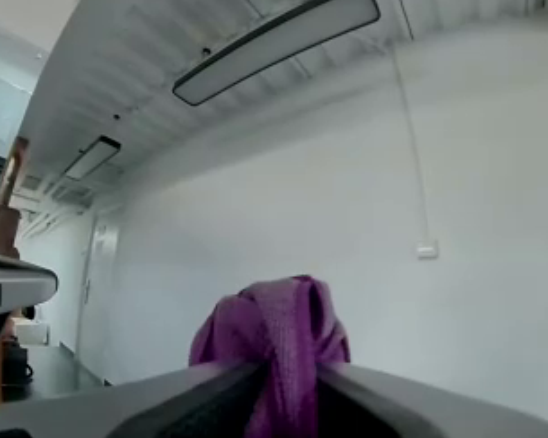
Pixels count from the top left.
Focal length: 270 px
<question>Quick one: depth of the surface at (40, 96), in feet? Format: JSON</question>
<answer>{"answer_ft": 5.3}</answer>
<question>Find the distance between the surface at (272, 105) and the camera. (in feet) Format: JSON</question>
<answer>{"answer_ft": 6.4}</answer>
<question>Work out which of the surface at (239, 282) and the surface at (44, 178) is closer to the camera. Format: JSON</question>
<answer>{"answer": "surface at (239, 282)"}</answer>
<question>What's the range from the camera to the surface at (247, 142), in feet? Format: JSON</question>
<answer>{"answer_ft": 6.5}</answer>
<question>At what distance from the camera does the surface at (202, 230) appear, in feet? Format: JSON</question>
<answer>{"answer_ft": 6.6}</answer>
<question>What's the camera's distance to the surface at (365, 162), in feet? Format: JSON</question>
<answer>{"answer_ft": 4.5}</answer>
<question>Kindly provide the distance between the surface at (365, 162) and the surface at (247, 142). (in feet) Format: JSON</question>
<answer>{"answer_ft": 3.1}</answer>
